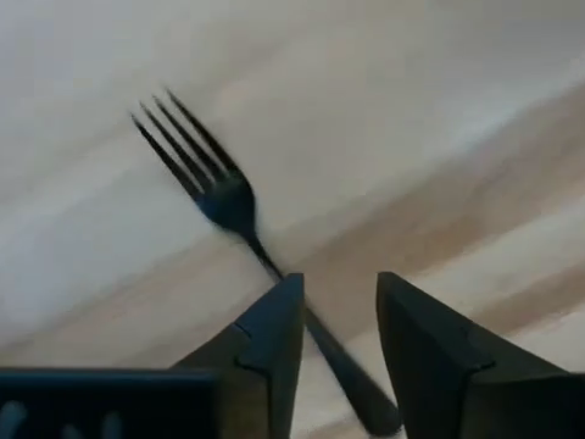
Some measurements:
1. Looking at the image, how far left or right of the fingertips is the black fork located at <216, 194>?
0.050 meters left.
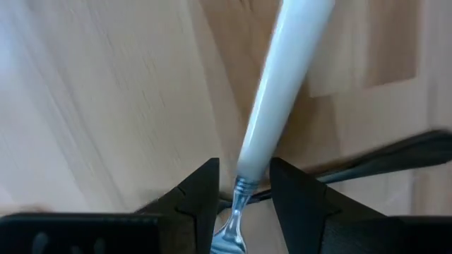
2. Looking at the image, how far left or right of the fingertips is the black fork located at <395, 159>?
0.067 meters right.
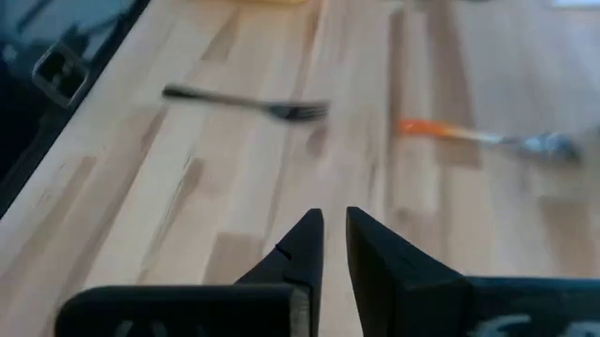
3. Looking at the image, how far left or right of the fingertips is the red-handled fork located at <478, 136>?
0.156 meters right.
